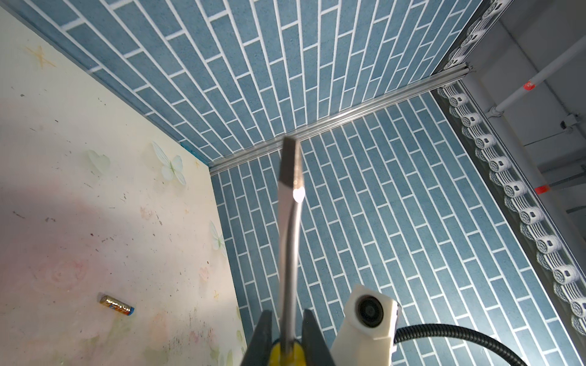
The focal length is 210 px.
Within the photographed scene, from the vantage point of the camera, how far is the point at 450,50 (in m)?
0.61

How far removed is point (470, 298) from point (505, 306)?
86 mm

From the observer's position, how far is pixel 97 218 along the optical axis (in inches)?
11.11

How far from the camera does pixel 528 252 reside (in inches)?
22.68

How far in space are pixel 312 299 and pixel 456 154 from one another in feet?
2.08

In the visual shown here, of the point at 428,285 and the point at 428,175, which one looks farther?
the point at 428,175

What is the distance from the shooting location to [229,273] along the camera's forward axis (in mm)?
627

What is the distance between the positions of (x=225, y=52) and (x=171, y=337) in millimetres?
502

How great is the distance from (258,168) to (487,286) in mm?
778

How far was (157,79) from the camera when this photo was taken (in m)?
0.43

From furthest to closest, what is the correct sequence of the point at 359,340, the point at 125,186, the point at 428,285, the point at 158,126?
the point at 428,285 → the point at 158,126 → the point at 125,186 → the point at 359,340

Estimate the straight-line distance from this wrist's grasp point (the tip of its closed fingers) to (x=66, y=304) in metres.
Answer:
0.27

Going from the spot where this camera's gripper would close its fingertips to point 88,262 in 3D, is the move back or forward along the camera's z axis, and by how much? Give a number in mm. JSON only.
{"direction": "forward", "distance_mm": 161}

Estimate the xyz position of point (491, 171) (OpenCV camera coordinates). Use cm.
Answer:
(63.9, -8.2, 63.4)

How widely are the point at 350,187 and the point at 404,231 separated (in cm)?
20.9

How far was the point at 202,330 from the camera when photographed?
425mm

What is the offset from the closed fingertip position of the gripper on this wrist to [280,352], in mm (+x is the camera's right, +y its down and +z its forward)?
(-1, -2, -24)

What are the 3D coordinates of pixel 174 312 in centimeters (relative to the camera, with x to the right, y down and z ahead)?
(-19.6, 18.6, 36.5)

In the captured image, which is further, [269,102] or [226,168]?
[226,168]

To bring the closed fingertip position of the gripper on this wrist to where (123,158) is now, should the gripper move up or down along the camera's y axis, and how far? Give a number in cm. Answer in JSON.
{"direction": "up", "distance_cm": 11.9}

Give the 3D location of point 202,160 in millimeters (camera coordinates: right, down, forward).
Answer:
(-289, -128, 714)

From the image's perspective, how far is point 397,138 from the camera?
70.2 centimetres

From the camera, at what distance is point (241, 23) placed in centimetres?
37.7

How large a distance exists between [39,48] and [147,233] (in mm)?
278

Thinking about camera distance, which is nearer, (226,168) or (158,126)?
(158,126)

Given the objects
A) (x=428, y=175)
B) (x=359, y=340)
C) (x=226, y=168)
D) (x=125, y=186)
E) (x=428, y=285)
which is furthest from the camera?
(x=226, y=168)

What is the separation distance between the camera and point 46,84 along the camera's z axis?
0.898ft
